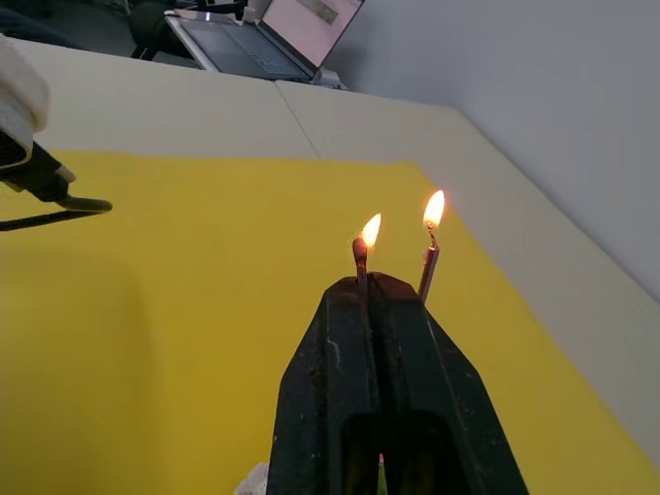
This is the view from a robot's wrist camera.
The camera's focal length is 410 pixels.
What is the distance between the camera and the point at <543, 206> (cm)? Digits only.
59.1
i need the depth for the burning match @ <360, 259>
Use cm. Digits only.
10.5
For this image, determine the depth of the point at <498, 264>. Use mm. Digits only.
434
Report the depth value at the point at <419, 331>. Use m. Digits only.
0.071
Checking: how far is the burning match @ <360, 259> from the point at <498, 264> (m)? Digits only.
0.374
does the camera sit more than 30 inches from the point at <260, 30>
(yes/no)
yes
